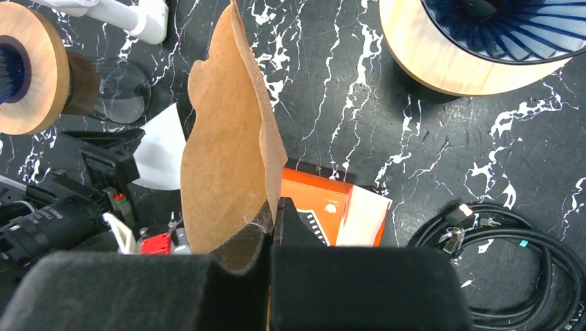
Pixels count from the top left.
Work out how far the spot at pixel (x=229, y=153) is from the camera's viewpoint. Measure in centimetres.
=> 12.3 centimetres
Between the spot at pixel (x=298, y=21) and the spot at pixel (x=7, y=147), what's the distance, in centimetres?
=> 51.6 centimetres
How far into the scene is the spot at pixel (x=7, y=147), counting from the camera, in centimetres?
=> 48.8 centimetres
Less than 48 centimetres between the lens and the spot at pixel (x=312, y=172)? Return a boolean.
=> true
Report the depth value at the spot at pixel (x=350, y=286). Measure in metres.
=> 0.031 metres
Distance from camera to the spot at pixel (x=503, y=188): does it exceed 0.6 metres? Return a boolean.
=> false
